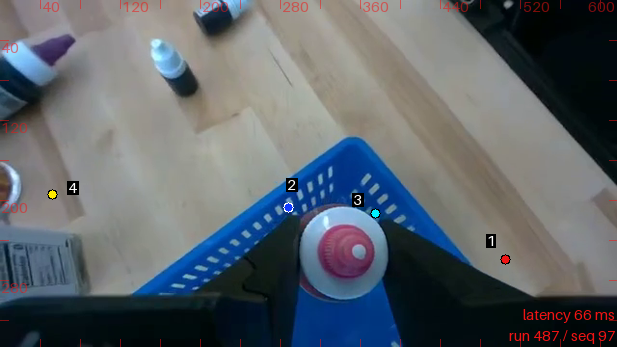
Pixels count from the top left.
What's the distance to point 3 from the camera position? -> Approx. 18.3 centimeters.
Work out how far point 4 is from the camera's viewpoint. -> Approx. 20.9 centimeters.
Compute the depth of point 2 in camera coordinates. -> Approx. 16.9 centimeters.
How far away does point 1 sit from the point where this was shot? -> Approx. 20.1 centimeters.
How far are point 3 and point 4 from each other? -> Approx. 21.5 centimeters.
